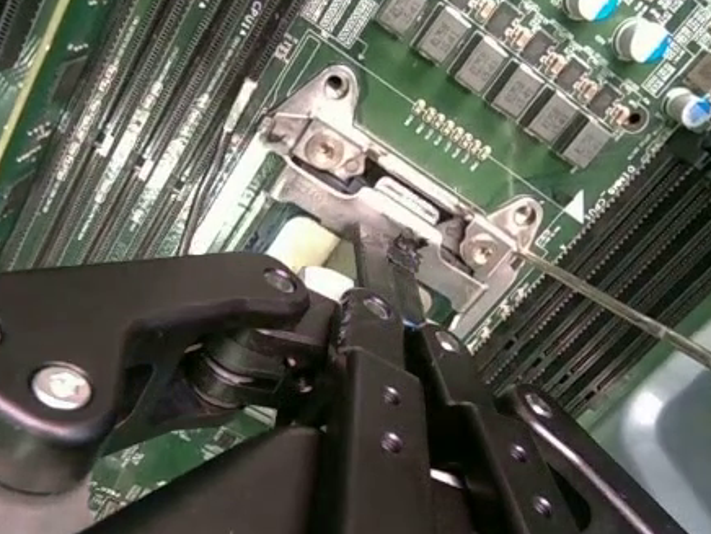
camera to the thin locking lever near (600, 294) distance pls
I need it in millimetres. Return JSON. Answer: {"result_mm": 131}
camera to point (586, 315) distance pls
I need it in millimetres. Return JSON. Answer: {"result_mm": 174}
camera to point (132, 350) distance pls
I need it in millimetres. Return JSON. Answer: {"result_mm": 83}
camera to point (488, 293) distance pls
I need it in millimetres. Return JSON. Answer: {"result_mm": 170}
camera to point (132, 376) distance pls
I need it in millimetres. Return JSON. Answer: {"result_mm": 92}
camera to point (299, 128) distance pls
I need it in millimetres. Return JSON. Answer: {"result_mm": 149}
